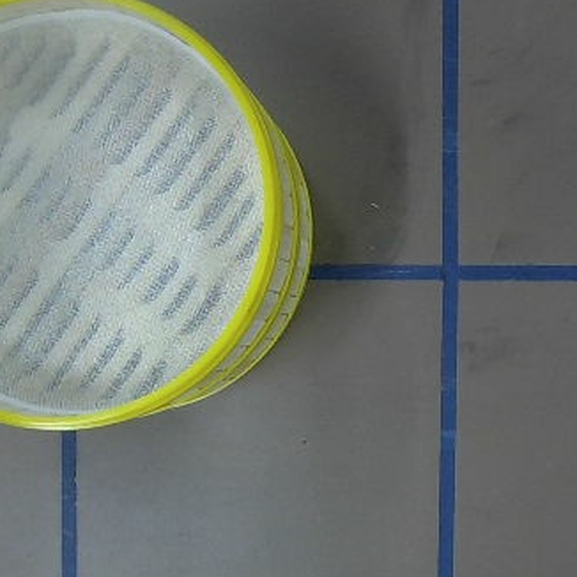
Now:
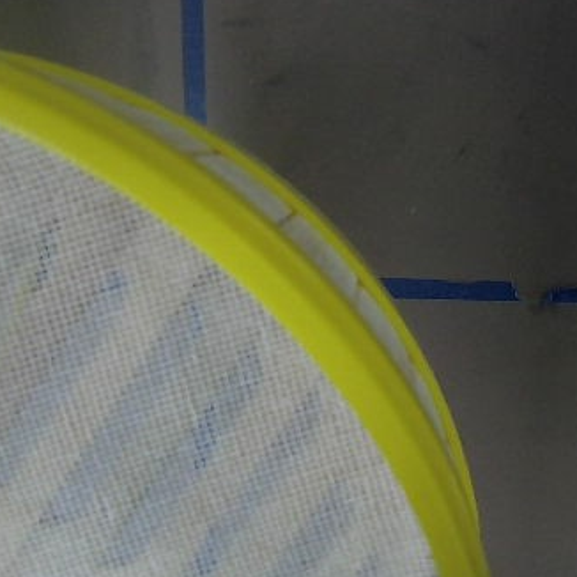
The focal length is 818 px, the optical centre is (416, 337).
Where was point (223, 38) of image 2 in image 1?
[472, 93]
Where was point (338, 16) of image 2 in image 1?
[555, 76]
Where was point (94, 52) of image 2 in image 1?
[380, 106]
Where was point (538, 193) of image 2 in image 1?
out of view
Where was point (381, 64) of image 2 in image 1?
out of view
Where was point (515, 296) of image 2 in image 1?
out of view
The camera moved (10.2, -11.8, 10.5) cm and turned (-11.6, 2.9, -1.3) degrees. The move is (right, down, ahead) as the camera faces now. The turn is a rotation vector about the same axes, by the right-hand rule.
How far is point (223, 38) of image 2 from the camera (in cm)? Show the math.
Same point in image 1: (472, 93)
Lens distortion: small
Without the rotation = (472, 93) rotated by (11.6, -2.9, 1.3) degrees = (441, -100)
Disparity in x = 441 − 223 = 218 px
Pixels from centre = 441 − 416 = 25 px
Depth = (focal length × move right − pixels from centre × move ahead) ÷ disparity = (818 × 10.2 − 25 × 10.5) ÷ 218 = (8343.6 − 262.5) ÷ 218 = 8081.1 ÷ 218 = 37.1 cm
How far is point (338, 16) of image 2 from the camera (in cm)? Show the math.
Same point in image 1: (555, 76)
Lens distortion: small
Without the rotation = (555, 76) rotated by (11.6, -2.9, 1.3) degrees = (532, -116)
Disparity in x = 532 − 338 = 194 px
Pixels from centre = 532 − 416 = 116 px
Depth = (focal length × move right − pixels from centre × move ahead) ÷ disparity = (818 × 10.2 − 116 × 10.5) ÷ 194 = (8343.6 − 1218) ÷ 194 = 7125.6 ÷ 194 = 36.7 cm
